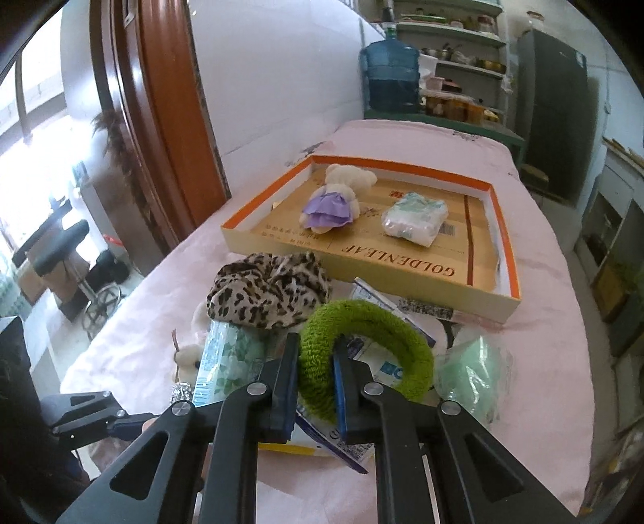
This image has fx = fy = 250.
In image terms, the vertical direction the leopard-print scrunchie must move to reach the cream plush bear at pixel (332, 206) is up.
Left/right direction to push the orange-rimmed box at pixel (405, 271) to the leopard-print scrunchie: left.
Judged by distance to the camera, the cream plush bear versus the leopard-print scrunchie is farther.
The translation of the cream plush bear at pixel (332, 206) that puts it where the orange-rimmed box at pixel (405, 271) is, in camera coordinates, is 2.0 in to the right, 2.8 in down and 2.9 in back.
